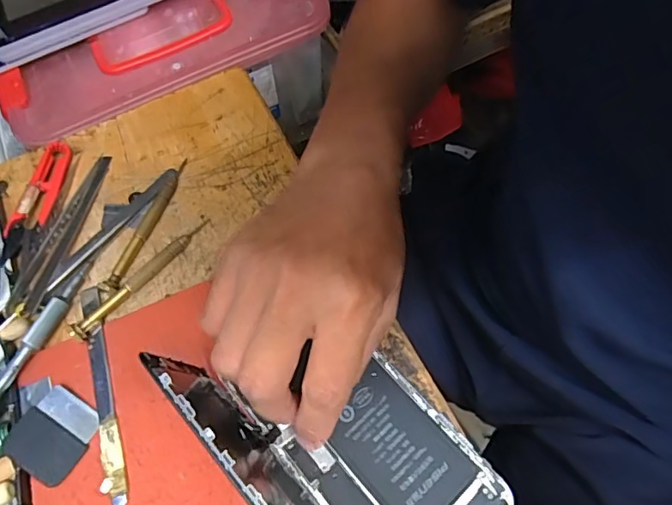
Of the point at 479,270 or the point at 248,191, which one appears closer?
the point at 248,191

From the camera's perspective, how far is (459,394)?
1.679 feet

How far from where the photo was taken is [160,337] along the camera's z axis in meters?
0.304

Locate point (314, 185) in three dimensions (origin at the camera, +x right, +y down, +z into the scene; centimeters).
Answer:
(-1.2, -3.7, 27.4)

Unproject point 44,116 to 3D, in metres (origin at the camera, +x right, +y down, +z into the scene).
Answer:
(-0.262, -0.122, 0.431)

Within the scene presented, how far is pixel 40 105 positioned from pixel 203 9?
0.175 m

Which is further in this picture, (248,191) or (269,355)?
(248,191)

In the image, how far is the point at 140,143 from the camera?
1.229 ft

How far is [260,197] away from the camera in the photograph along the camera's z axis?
0.352 metres

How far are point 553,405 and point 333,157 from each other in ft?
0.942

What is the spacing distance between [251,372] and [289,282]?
0.042 m

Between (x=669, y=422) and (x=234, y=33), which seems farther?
(x=234, y=33)

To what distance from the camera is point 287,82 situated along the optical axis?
0.523m

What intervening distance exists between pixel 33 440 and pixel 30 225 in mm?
142

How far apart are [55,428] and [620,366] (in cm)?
34.5

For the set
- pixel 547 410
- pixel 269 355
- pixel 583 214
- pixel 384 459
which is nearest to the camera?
pixel 269 355

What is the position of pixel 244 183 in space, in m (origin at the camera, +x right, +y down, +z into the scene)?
(-0.067, -0.050, 0.358)

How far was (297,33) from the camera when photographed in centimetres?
45.4

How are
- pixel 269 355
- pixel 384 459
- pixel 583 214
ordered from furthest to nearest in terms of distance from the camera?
pixel 583 214
pixel 384 459
pixel 269 355

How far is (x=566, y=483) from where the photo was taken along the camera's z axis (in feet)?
1.289

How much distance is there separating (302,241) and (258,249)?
22mm

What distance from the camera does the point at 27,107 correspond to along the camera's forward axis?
435 millimetres

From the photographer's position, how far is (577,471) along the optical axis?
1.296 feet
